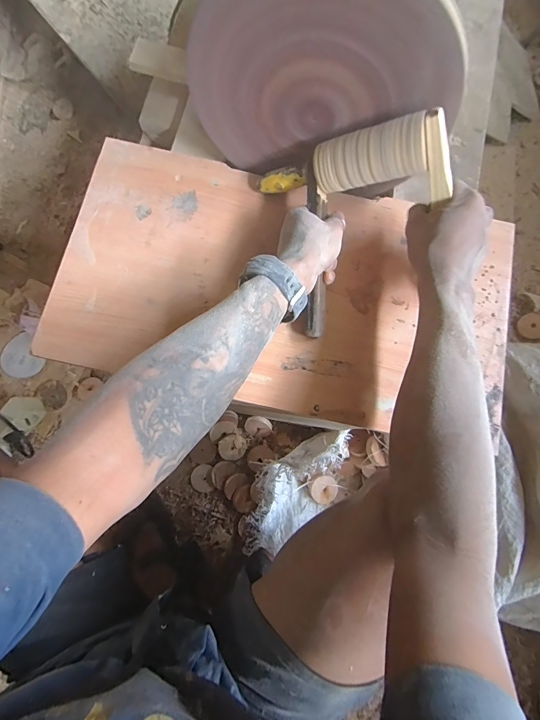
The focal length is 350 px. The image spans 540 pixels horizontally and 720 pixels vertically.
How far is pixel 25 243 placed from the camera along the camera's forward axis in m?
0.823

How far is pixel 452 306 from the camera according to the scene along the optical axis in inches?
12.59

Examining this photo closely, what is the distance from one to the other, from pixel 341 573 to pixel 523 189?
908 mm

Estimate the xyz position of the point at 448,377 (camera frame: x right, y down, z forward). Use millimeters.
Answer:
(151, 15, 295)

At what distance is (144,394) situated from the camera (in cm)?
23.7

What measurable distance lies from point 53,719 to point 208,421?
184mm

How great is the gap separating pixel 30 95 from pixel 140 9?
36.6cm

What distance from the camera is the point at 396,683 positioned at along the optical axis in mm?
201

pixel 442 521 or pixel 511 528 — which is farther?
pixel 511 528

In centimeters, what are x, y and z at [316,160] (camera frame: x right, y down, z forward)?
(5.0, -21.4, 37.5)

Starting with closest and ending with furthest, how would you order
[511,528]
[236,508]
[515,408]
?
[511,528] → [515,408] → [236,508]

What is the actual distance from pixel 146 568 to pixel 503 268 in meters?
0.700

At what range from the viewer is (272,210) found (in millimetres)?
442

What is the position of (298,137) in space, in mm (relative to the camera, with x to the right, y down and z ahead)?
(32, -248, 389)

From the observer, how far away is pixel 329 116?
0.355 meters

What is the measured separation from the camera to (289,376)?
1.310 ft

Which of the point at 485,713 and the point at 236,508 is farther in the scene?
the point at 236,508

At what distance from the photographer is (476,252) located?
13.56 inches

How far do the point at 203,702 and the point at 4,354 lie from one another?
0.753 meters

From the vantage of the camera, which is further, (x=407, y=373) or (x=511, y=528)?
(x=511, y=528)

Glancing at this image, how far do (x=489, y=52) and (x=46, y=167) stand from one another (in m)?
0.953

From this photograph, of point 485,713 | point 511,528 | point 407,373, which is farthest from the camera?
point 511,528

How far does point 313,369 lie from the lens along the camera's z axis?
1.325 feet
